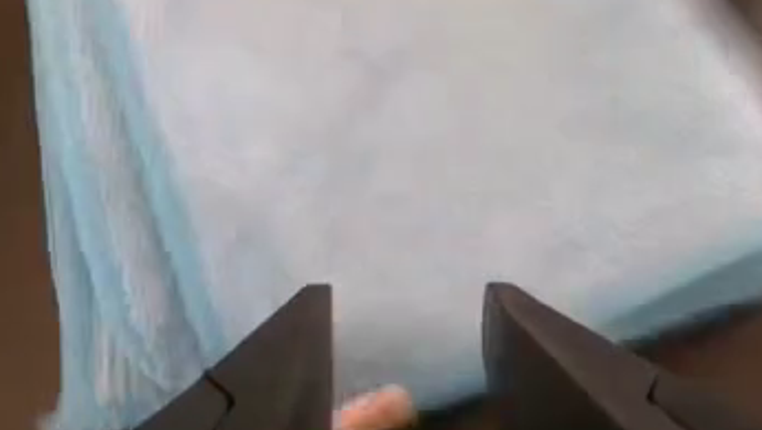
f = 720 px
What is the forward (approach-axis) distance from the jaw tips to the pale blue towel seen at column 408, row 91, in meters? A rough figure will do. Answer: 0.05m or so.
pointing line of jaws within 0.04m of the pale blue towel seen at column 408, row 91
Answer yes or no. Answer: yes
